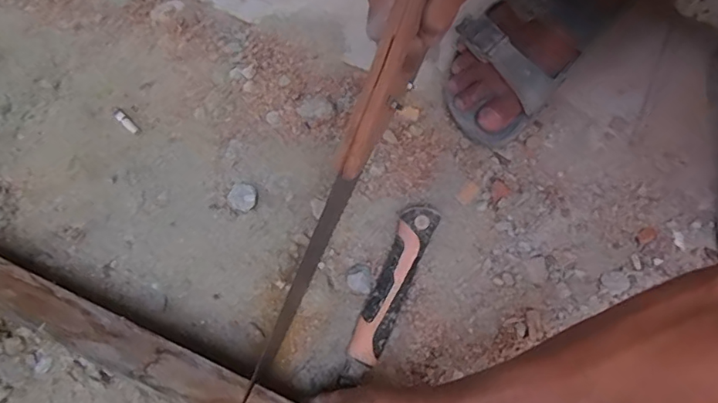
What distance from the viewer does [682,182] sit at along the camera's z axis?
0.51 m

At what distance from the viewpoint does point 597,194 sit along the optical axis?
504mm

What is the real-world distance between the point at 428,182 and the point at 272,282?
0.18 m

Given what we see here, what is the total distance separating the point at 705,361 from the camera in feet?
0.77

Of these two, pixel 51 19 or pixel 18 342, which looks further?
pixel 51 19

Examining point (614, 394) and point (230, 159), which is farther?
point (230, 159)

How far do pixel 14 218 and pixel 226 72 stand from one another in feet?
0.79

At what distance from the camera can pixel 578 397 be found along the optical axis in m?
0.28

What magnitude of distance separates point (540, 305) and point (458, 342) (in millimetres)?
83

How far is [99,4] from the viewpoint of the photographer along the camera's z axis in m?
0.55

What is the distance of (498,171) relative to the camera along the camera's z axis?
51.1 centimetres

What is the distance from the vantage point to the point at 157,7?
0.55 meters

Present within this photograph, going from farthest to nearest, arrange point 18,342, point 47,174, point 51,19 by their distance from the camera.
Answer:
point 51,19 → point 47,174 → point 18,342

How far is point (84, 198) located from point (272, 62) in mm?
224

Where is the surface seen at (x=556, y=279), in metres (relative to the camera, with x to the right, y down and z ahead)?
(0.182, 0.072, 0.483)

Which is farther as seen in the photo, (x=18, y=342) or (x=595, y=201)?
(x=595, y=201)

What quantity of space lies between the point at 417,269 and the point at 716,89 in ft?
1.12

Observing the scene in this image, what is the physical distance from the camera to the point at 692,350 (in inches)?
9.47

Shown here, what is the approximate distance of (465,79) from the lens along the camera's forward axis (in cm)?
50.8

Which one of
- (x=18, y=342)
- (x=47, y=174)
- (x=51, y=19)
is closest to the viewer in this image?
(x=18, y=342)

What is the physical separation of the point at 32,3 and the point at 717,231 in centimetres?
73.0

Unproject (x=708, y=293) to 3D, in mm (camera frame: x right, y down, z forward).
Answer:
(167, 44, 250)

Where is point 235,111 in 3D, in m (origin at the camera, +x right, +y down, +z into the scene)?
(-0.126, -0.092, 0.529)
